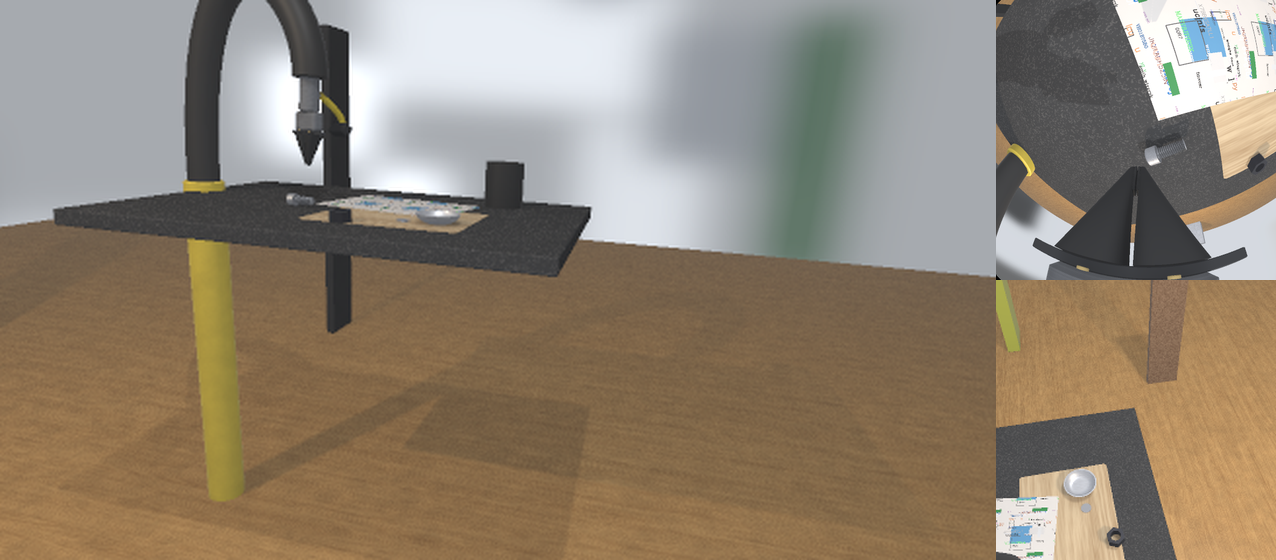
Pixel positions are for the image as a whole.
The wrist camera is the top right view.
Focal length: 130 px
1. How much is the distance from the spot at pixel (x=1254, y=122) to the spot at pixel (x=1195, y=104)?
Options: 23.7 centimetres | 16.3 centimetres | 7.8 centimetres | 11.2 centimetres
11.2 centimetres
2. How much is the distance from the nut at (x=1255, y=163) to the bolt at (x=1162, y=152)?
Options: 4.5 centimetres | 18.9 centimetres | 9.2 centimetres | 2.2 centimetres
18.9 centimetres
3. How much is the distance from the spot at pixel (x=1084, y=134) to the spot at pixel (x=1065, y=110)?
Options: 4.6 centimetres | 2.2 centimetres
4.6 centimetres
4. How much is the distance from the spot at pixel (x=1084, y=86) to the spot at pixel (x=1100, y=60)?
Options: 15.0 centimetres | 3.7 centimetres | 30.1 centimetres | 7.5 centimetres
3.7 centimetres
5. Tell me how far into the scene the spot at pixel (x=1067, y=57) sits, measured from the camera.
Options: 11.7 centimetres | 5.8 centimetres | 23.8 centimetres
11.7 centimetres
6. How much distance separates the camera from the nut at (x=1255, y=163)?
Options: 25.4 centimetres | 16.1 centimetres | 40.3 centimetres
16.1 centimetres
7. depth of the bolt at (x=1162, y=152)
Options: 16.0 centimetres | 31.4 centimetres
16.0 centimetres
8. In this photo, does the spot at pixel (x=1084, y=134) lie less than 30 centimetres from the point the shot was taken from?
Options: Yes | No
Yes
